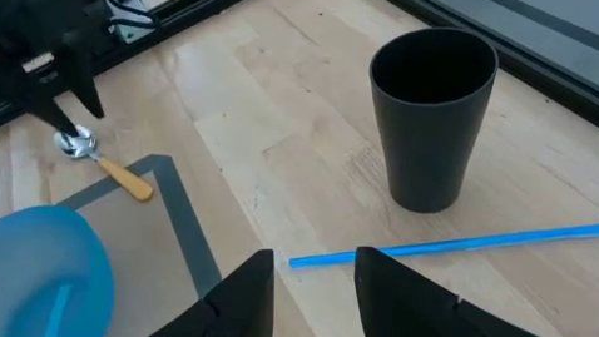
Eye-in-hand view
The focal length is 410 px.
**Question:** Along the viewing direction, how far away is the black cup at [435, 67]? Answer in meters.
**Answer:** 0.290

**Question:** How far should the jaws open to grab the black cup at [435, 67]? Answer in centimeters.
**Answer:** 7.0

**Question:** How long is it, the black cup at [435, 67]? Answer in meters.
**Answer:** 0.133

